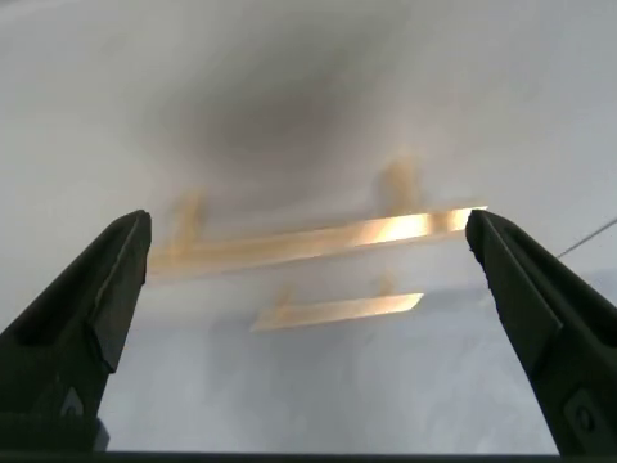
<question>Give me the range from the camera to point [399, 398].
a: 27.0cm b: 56.8cm c: 12.8cm d: 6.1cm</question>
<answer>b</answer>
<question>Depth estimate for point [205, 437], please.
a: 14.7cm b: 23.1cm c: 57.4cm d: 36.4cm</question>
<answer>c</answer>
<question>Compute the depth of point [283, 404] in camera coordinates.
a: 57.1cm b: 124.8cm</question>
<answer>a</answer>
